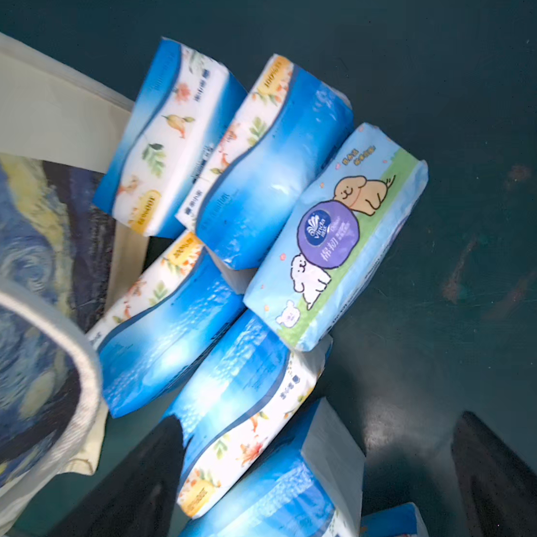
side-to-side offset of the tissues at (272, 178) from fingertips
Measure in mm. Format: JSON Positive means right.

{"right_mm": -27}

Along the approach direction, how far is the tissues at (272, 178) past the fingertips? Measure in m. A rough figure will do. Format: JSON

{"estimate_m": 0.17}

